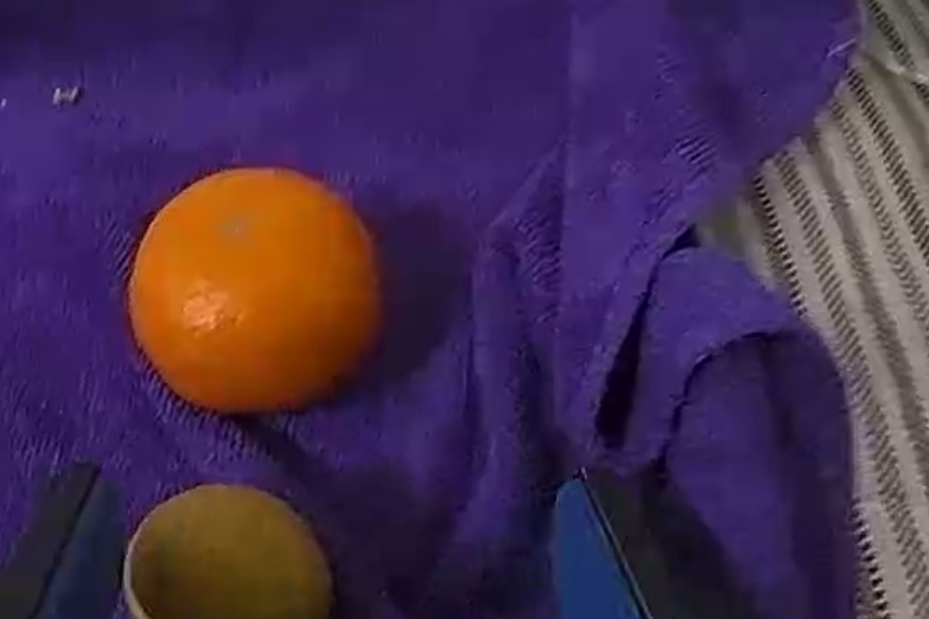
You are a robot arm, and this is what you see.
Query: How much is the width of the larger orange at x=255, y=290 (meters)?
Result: 0.038 metres
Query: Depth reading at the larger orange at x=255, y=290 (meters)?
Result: 0.151 metres
